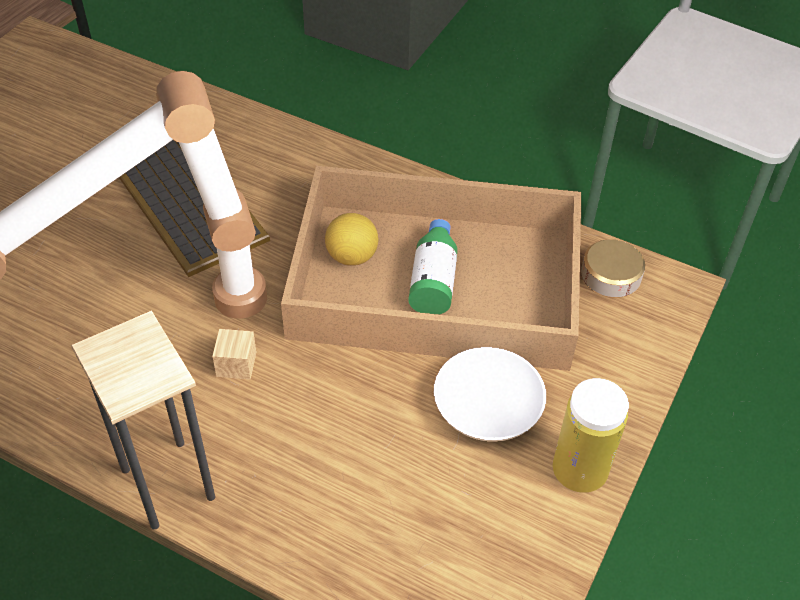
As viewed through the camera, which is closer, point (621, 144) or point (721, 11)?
point (621, 144)

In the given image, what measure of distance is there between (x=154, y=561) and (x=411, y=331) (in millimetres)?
1086

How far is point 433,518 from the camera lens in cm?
123.6

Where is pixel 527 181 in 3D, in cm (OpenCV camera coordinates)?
(35.4, -32.9, 290.9)

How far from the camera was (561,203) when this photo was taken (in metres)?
1.493

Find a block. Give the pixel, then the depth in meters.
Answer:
[234, 354], 1.328 meters

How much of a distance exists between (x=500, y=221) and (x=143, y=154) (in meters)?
0.571

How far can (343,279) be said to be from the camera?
146.7 centimetres

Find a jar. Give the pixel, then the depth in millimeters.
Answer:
[590,435], 1161 millimeters

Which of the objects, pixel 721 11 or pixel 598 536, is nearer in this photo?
pixel 598 536

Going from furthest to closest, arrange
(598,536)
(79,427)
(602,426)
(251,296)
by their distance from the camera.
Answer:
(251,296)
(79,427)
(598,536)
(602,426)

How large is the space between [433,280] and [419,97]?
183.2 centimetres

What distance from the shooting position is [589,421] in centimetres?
114.9

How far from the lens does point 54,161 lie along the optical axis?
161.2cm

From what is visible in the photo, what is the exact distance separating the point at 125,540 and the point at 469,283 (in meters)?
1.121

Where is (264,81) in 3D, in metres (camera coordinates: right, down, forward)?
(-0.409, -0.659, 3.164)

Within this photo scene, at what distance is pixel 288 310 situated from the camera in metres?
1.352

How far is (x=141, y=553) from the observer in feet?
7.140

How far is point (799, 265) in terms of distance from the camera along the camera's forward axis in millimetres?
2727
